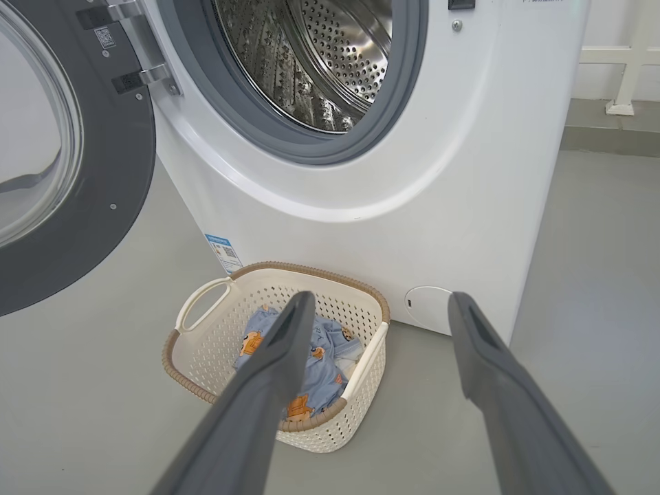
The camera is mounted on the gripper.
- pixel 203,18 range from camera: 0.42 m
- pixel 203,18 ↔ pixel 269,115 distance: 0.13 m
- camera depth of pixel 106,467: 0.50 m
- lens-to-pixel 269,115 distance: 0.47 m
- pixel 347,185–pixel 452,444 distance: 0.35 m
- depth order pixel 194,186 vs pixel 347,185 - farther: pixel 194,186
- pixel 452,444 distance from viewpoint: 0.41 m
